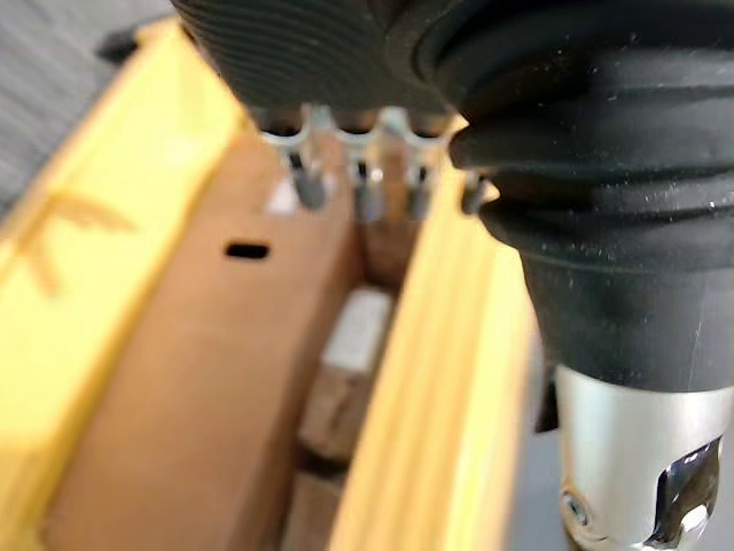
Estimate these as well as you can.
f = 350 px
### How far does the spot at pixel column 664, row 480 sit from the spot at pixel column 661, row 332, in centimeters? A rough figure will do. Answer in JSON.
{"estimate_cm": 3}

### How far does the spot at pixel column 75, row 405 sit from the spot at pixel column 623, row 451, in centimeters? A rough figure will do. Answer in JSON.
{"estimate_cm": 56}

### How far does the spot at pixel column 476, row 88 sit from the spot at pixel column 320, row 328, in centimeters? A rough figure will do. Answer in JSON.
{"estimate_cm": 38}

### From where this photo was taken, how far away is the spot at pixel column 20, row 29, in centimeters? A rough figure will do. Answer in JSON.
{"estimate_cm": 46}

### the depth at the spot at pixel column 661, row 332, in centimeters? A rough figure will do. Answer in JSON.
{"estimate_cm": 5}

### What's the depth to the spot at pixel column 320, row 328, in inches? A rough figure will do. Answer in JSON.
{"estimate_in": 16}

